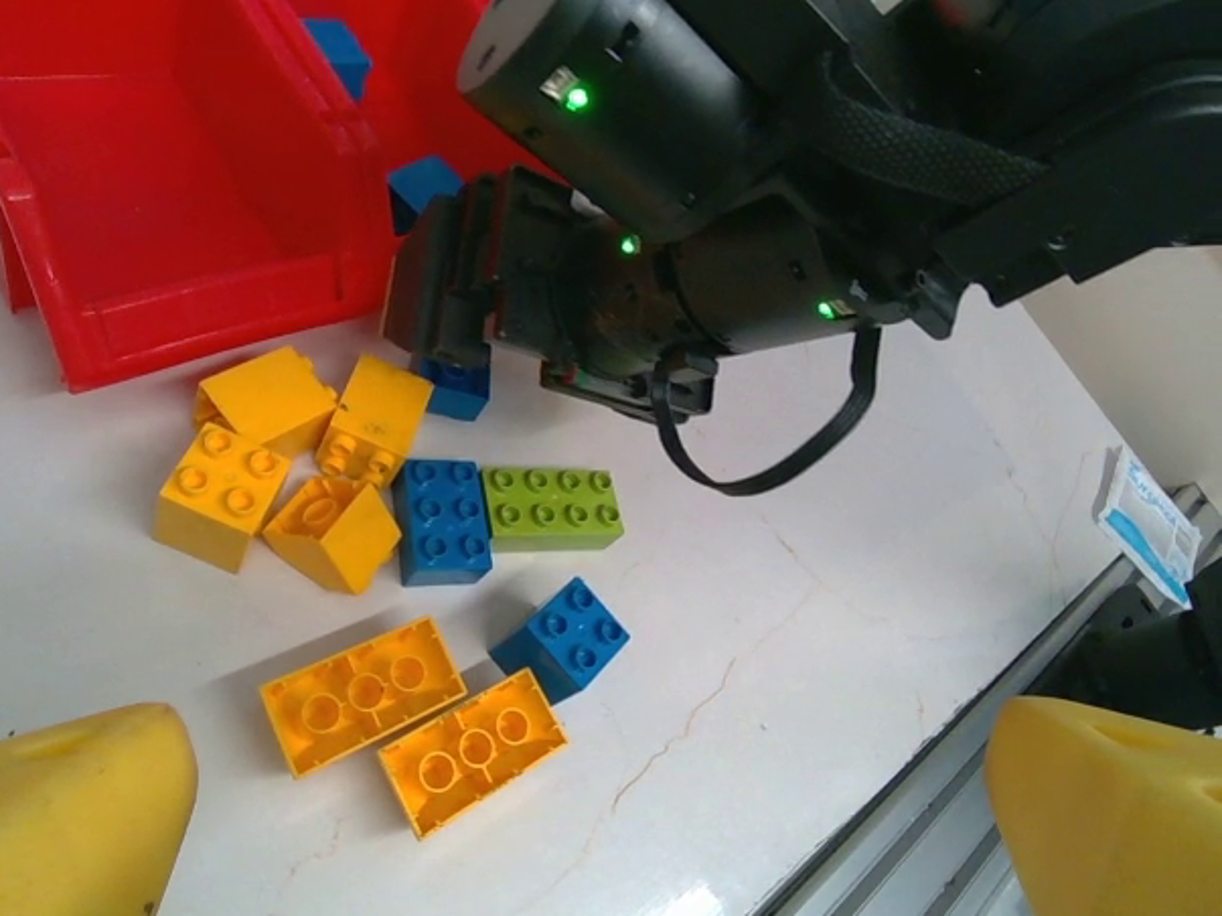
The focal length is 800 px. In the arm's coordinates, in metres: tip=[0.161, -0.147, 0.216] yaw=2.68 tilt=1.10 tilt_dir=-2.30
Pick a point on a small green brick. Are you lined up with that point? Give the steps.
Small green brick: at (544, 509)
Spot straight below the gripper: (283, 882)
Error right in the picture ≈ 0.076 m
Error up in the picture ≈ 0.141 m
Picture right, in the arm's axes = (cos(yaw), sin(yaw)) = (cos(2.68), sin(2.68)) = (-0.895, 0.445)
Picture up, in the arm's axes = (-sin(yaw), cos(yaw)) = (-0.445, -0.895)
Move = error right × picture right + error up × picture up = 0.076 × (-0.895, 0.445) + 0.141 × (-0.445, -0.895) = (-0.131, -0.092) m
New position = tip + move = (0.161, -0.147) + (-0.131, -0.092) = (0.030, -0.239) m
Distance to move = √((-0.131)² + (-0.092)²) = 0.160 m
Lined up (within 0.02 m)? 0.160 ≥ 0.02, so no
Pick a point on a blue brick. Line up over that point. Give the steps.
Blue brick: at (570, 639)
Spot straight below the gripper: (283, 882)
Error right in the picture ≈ 0.082 m
Error up in the picture ≈ 0.081 m
Picture right, in the arm's axes = (cos(yaw), sin(yaw)) = (cos(2.68), sin(2.68)) = (-0.895, 0.445)
Picture up, in the arm's axes = (-sin(yaw), cos(yaw)) = (-0.445, -0.895)
Move = error right × picture right + error up × picture up = 0.082 × (-0.895, 0.445) + 0.081 × (-0.445, -0.895) = (-0.109, -0.036) m
New position = tip + move = (0.161, -0.147) + (-0.109, -0.036) = (0.052, -0.183) m
Distance to move = √((-0.109)² + (-0.036)²) = 0.115 m
Lined up before moving (within 0.02 m)? 0.115 ≥ 0.02, so no
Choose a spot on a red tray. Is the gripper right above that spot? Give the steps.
Red tray: at (179, 159)
Spot straight below the gripper: (283, 882)
Error right in the picture ≈ -0.103 m
Error up in the picture ≈ 0.286 m
Picture right, in the arm's axes = (cos(yaw), sin(yaw)) = (cos(2.68), sin(2.68)) = (-0.895, 0.445)
Picture up, in the arm's axes = (-sin(yaw), cos(yaw)) = (-0.445, -0.895)
Move = error right × picture right + error up × picture up = -0.103 × (-0.895, 0.445) + 0.286 × (-0.445, -0.895) = (-0.035, -0.302) m
New position = tip + move = (0.161, -0.147) + (-0.035, -0.302) = (0.126, -0.449) m
Distance to move = √((-0.035)² + (-0.302)²) = 0.304 m
Lined up (within 0.02 m)? 0.304 ≥ 0.02, so no
